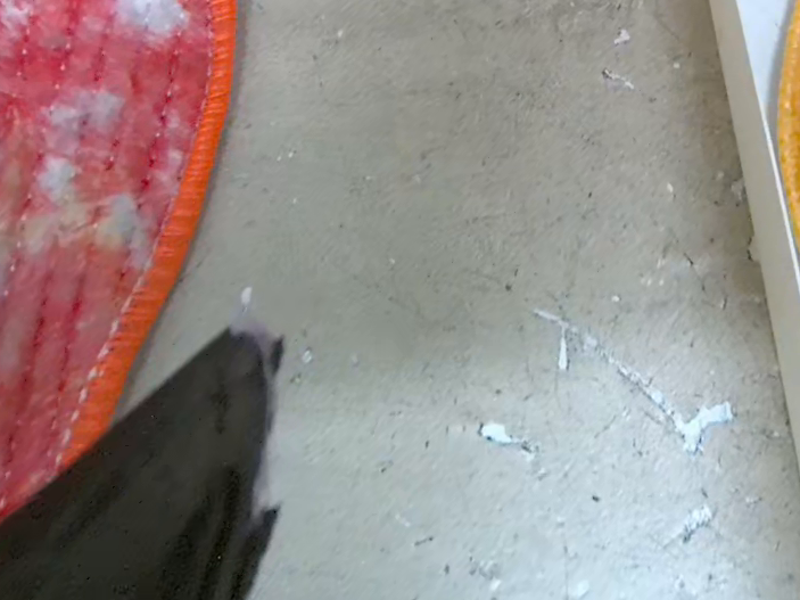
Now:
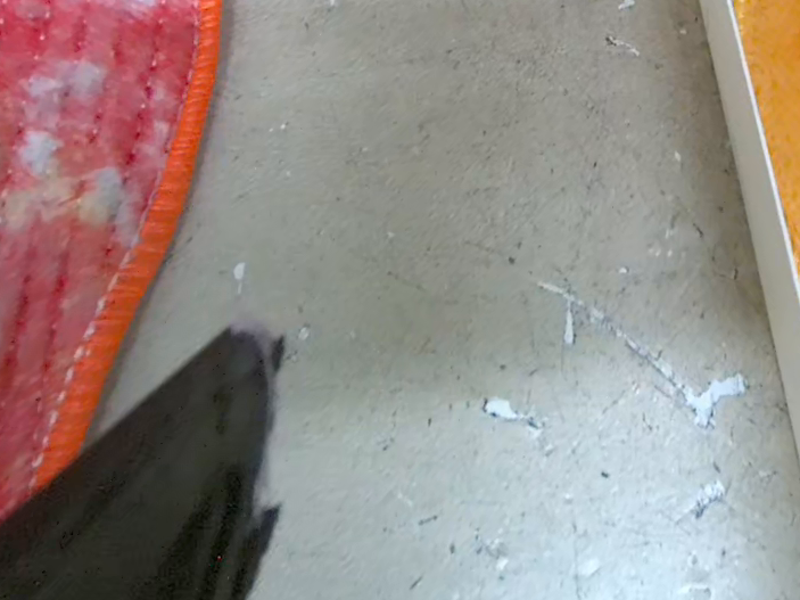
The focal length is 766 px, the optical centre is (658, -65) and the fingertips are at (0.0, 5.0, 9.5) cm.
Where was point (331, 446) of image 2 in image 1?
[331, 467]
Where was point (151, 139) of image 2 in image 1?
[165, 166]
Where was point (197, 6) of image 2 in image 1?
[211, 38]
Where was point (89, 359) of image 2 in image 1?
[102, 379]
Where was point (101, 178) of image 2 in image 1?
[117, 204]
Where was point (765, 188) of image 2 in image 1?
[776, 217]
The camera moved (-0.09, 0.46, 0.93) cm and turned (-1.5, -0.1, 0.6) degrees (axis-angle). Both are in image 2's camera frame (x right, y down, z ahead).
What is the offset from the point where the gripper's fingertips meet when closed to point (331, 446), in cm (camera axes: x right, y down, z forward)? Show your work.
In image 1: (331, 467)
Lens distortion: small
With the camera's turn undone = (331, 467) rotated by (1.5, 0.1, -0.6) degrees = (344, 441)
Shift in x = 344 - 331 = 13 px
Pixels from centre = 344 - 658 = -314 px
Depth = (focal length * move right - pixels from centre * move ahead) / shift = (766 * (-0.09) - (-314) * 0.93) / 13 = (-68.94 - (-292.02)) / 13 = 223.08 / 13 = 17.2 cm
Right of the camera: about -7.3 cm
Down from the camera: about 10.8 cm
From the fingertips = (right, down, depth) - fingertips = (-7.3, 10.8, 17.2) - (0.0, 5.0, 9.5) = (-7.3, 5.8, 7.7) cm
Between the fingers? no
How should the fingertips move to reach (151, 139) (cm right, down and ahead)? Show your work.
In image 1: (165, 166)
Lens distortion: small
With the camera's turn undone = (165, 166) rotated by (1.5, 0.1, -0.6) degrees = (173, 149)
Shift in x = 173 - 151 = 22 px
Pixels from centre = 173 - 658 = -485 px
Depth = (focal length * move right - pixels from centre * move ahead) / shift = (766 * (-0.09) - (-485) * 0.93) / 22 = (-68.94 - (-451.05)) / 22 = 382.11 / 22 = 17.4 cm
Right of the camera: about -11.5 cm
Down from the camera: about 4.4 cm
From the fingertips = (right, down, depth) - fingertips = (-11.5, 4.4, 17.4) - (0.0, 5.0, 9.5) = (-11.5, -0.6, 7.9) cm
Between the fingers? no
